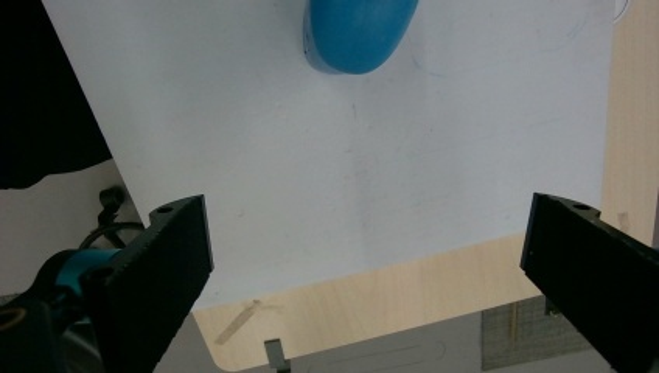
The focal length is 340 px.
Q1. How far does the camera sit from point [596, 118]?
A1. 35.9 cm

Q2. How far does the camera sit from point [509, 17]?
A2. 31.8 cm

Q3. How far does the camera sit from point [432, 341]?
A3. 144.8 cm

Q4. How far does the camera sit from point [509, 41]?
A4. 32.5 cm

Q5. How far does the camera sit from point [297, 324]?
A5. 42.5 cm

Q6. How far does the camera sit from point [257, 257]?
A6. 37.9 cm

